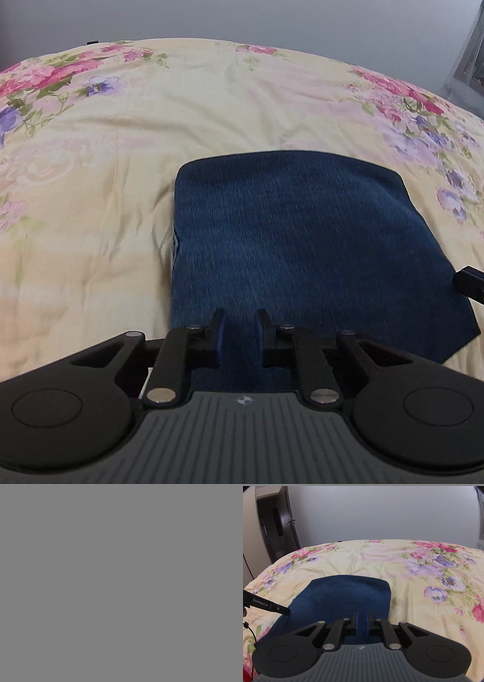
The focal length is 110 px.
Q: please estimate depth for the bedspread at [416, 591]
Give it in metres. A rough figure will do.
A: 0.28 metres.
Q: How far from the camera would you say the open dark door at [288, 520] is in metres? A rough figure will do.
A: 1.56 metres.
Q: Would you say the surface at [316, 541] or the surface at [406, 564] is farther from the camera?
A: The surface at [316, 541].
